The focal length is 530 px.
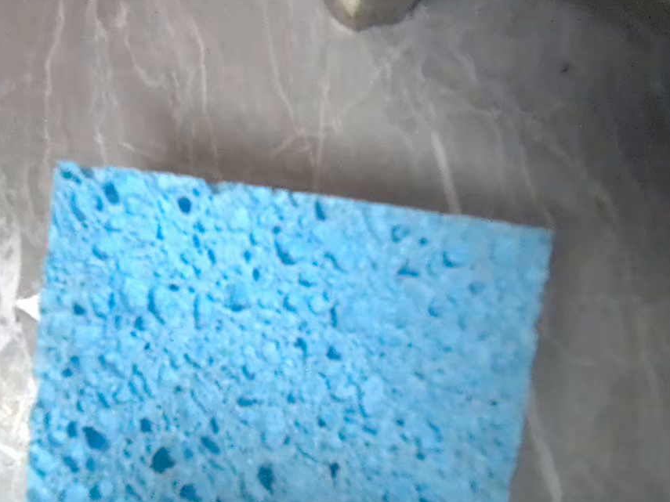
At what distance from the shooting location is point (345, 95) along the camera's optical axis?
0.379 ft

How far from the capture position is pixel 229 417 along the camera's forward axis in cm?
7.7

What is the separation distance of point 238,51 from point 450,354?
0.074 meters

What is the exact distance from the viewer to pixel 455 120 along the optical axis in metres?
0.117

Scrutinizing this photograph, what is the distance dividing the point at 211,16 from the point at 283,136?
0.028 meters

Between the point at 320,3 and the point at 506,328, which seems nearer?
the point at 506,328

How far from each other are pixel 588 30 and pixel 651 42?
0.012 metres

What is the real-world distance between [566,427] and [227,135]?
0.090 m

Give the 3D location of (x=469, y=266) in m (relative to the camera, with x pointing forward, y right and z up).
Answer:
(0.081, 0.019, -0.003)

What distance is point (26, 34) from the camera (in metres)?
0.111

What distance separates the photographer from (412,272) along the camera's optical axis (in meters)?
0.081

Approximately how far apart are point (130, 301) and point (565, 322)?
8.6 centimetres

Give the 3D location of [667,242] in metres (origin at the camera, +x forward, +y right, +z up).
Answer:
(0.118, 0.064, 0.000)

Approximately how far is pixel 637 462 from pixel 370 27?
3.89 inches

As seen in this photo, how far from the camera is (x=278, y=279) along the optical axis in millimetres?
80

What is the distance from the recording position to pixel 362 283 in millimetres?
80

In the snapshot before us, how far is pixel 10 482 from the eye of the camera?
10.2 cm

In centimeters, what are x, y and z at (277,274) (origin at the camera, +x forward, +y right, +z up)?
(8.0, -0.9, -0.4)

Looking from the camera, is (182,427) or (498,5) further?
(498,5)

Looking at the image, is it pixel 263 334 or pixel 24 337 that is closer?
pixel 263 334

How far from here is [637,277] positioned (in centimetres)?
11.7
